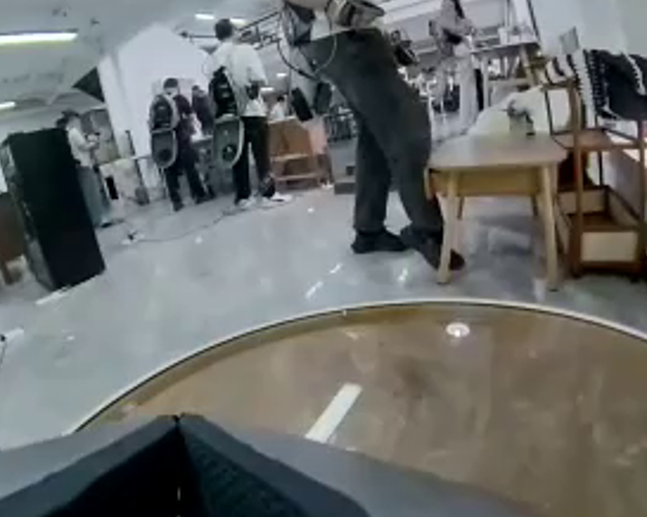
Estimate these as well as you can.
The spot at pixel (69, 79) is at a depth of 4.17 m.
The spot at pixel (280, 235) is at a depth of 2.38 m.
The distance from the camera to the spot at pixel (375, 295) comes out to 1.48 m.
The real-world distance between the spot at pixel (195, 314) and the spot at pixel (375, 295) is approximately 0.75 m.
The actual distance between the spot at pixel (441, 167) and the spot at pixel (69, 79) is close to 5.67 m.
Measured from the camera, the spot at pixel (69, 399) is 0.95 m away.
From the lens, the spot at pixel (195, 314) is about 1.48 m away.
